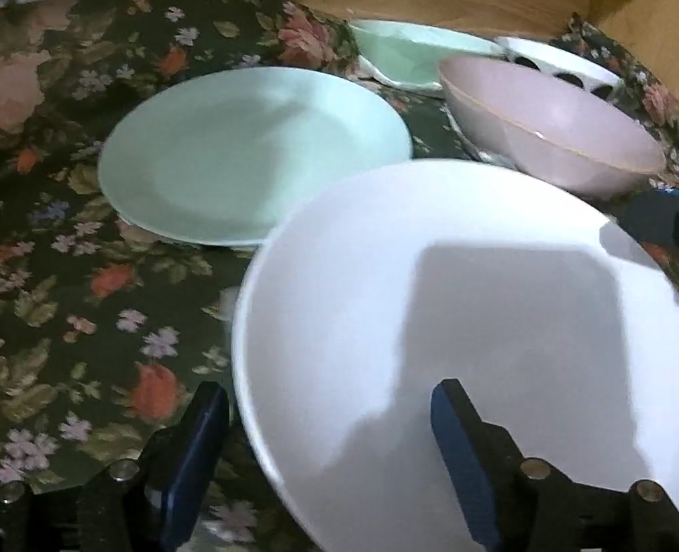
Question: Of the two, the pink bowl at (551, 127) and the white plate at (464, 335), which is closest to the camera?
Answer: white plate

Question: Give me the range from the camera to the surface at (14, 98). (Unit: cm) Digits only.
Answer: 18.0

Question: If I'm looking through this camera, how far away is the mint plate at (249, 152)? (Unit: cm) Digits only.
Answer: 23.9

Question: From the camera, how far is the surface at (583, 112)? (Unit: cm) Digits only.
Answer: 25.5

Question: Which is further into the scene, the surface at (421, 241) or the surface at (164, 376)?
Answer: surface at (421, 241)

Question: Guess how far the surface at (74, 80) is from the lens. (Unit: cm) Digits only.
Answer: 20.0

